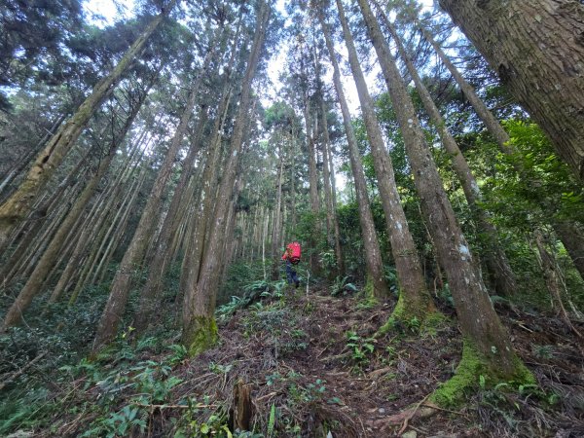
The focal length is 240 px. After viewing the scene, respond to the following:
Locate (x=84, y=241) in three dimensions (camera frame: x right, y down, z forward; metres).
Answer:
(-10.15, 1.12, 11.85)

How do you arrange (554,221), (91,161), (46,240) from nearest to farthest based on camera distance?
(554,221) < (91,161) < (46,240)

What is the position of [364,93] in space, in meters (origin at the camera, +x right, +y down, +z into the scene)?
(1.74, -3.01, 5.84)

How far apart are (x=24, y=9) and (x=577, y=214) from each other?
13.8 metres

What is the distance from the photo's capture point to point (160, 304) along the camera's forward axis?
365 inches

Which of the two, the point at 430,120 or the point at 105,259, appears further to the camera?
the point at 105,259

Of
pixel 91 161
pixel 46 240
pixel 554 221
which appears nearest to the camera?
pixel 554 221

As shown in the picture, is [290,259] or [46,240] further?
[46,240]

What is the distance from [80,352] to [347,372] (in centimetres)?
646

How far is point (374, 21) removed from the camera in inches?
195

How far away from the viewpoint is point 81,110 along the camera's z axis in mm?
5273

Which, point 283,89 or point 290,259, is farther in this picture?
point 283,89

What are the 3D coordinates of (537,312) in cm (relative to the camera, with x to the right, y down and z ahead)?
(430, 164, 424)

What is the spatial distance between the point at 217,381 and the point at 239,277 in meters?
10.7

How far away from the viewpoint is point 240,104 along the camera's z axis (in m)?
6.25

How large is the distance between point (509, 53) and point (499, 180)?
3.04m

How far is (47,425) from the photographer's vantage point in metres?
2.70

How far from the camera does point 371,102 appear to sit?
19.3 feet

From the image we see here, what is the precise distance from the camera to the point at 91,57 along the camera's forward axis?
351 inches

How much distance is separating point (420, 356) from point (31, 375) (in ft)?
17.2

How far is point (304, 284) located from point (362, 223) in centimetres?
338

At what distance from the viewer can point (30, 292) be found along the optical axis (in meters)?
6.54

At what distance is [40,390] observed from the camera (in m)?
3.43
